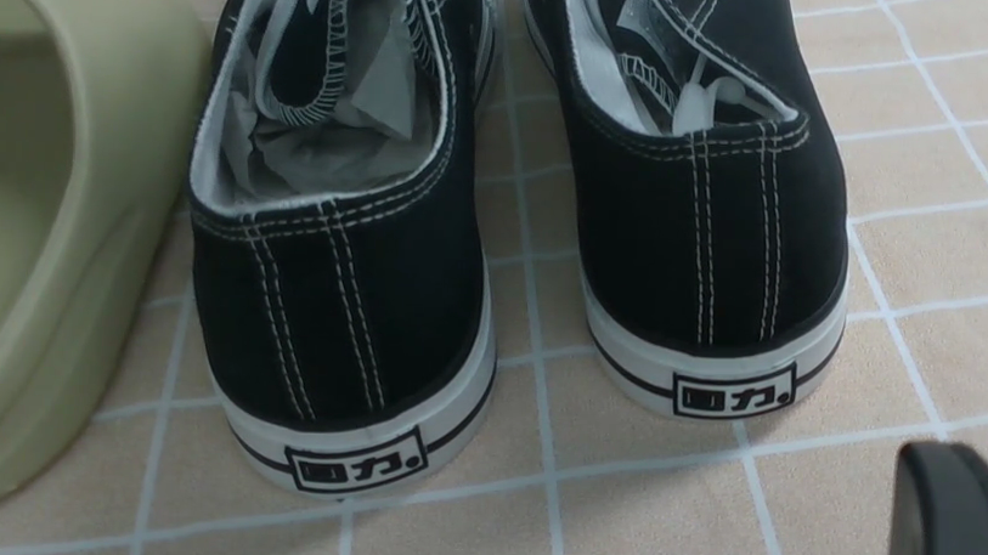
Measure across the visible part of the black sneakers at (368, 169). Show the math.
Physical size ≈ 6.2 cm
Edges: (189, 171), (474, 169)
Size in the image = √((474 − 189)² + (171 − 169)²) = 285 px
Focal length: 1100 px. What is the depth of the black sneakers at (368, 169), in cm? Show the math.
Depth = focal length × physical size / size in the image = 1100 × 6.2 / 285 = 23.9 cm
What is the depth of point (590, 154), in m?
0.250
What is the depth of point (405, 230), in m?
0.233
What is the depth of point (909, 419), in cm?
26.9
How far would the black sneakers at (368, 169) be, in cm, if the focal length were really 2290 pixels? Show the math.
Depth = focal length × physical size / size in the image = 2290 × 6.2 / 285 = 49.8 cm
